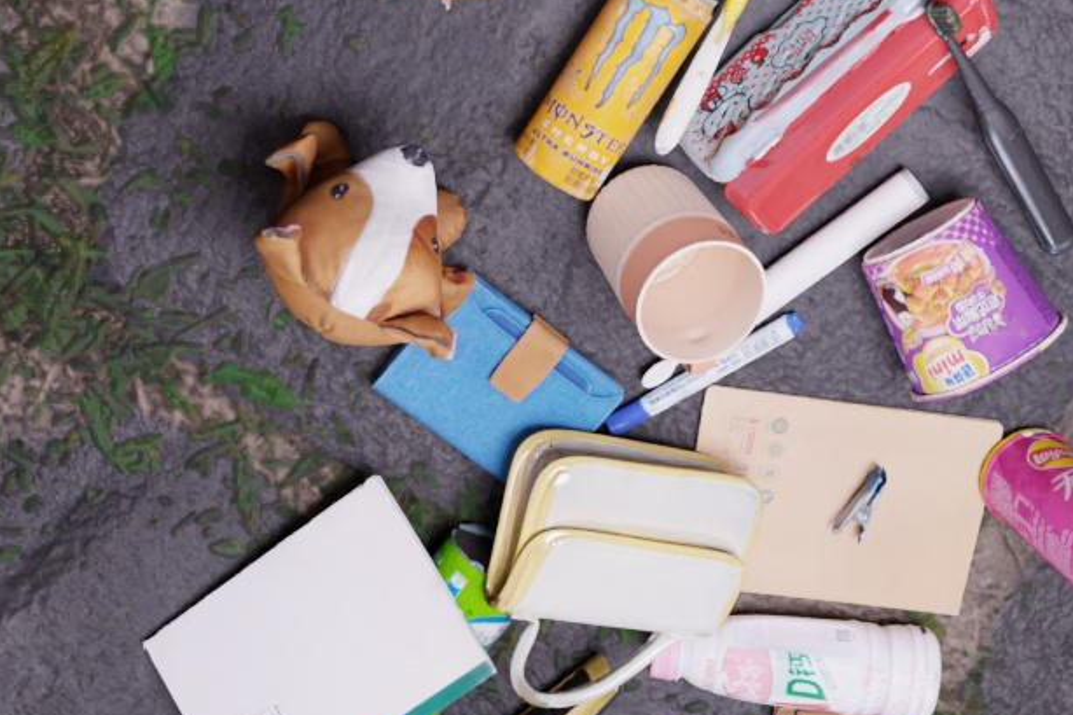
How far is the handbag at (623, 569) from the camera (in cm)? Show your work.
Edge pixels: (567, 429), (567, 707)
Real size across the view ≈ 17.9 cm
Apparent size = 707 - 429 = 278 px
Focal length ≈ 1600 px
Depth = focal length * real size / apparent size = 1600 * 17.9 / 278 = 103.0 cm
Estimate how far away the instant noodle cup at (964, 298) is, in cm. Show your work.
Edge pixels: (915, 219), (1002, 377)
Real size across the view ≈ 11.5 cm
Apparent size = sqrt((1002 - 915)^2 + (377 - 219)^2) = 180 px
Depth = focal length * real size / apparent size = 1600 * 11.5 / 180 = 102.2 cm
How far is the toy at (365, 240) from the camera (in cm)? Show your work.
Edge pixels: (332, 123), (332, 341)
Real size across the view ≈ 12.5 cm
Apparent size = 341 - 123 = 218 px
Depth = focal length * real size / apparent size = 1600 * 12.5 / 218 = 91.7 cm
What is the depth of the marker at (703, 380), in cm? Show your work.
Edge pixels: (603, 430), (802, 318)
Real size across the view ≈ 15.0 cm
Apparent size = sqrt((802 - 603)^2 + (430 - 318)^2) = 228 px
Depth = focal length * real size / apparent size = 1600 * 15.0 / 228 = 105.3 cm
